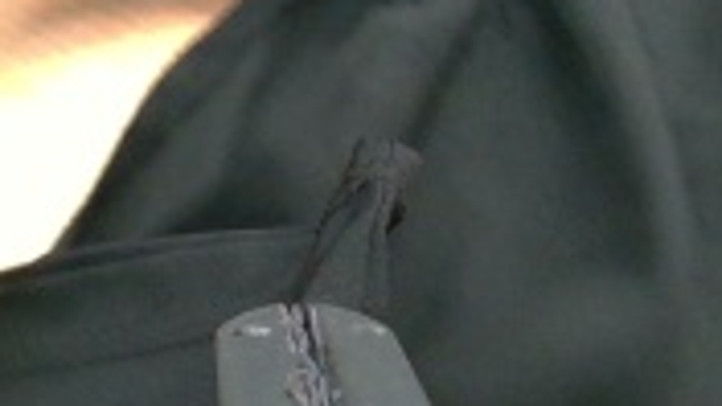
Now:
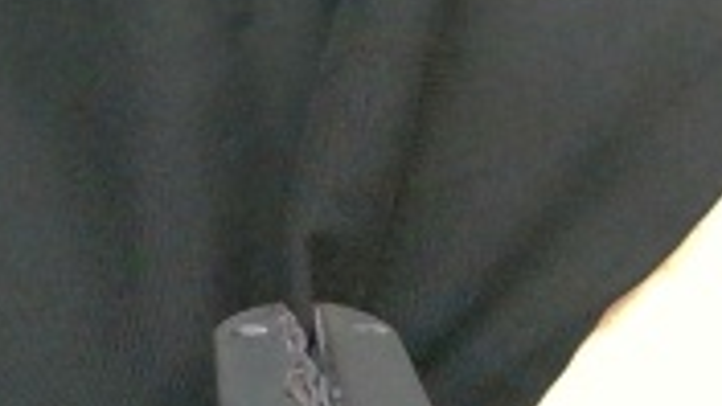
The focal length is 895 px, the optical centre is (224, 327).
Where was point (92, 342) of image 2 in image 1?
out of view
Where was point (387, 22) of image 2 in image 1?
out of view
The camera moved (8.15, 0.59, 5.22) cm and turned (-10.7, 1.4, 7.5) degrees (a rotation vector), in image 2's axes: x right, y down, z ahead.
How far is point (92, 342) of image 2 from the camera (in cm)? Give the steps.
Match in image 1: out of view, so can't triangulate
Depth ≈ 14.3 cm
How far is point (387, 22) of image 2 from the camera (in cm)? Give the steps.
Match in image 1: out of view, so can't triangulate
Depth ≈ 15.4 cm
